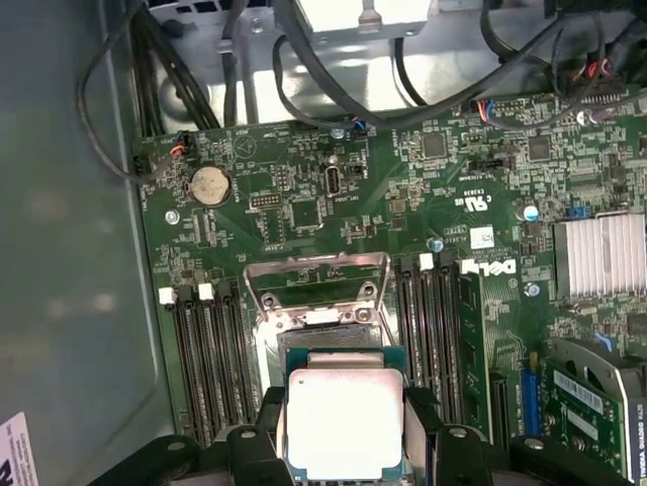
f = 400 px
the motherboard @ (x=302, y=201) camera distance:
22.1 cm
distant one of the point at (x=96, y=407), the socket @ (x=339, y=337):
the socket @ (x=339, y=337)
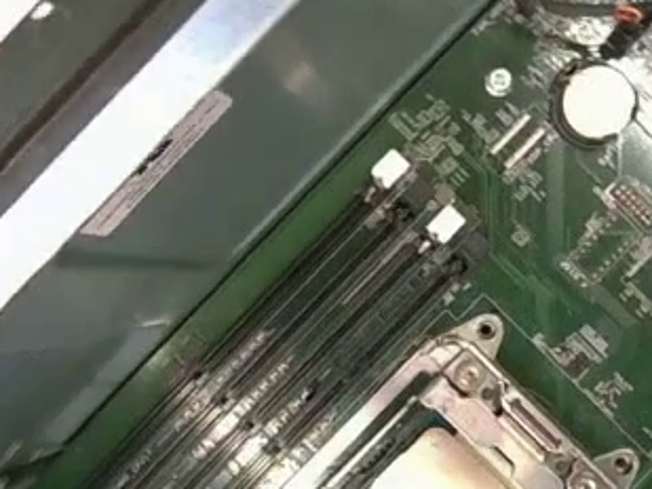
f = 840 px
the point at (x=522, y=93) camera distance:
23.8 cm
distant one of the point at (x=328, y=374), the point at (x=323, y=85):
the point at (x=328, y=374)
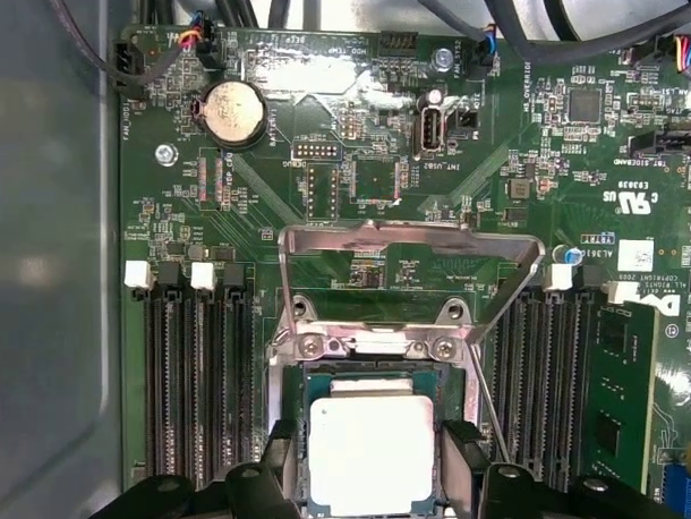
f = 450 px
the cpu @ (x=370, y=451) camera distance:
15.2 cm
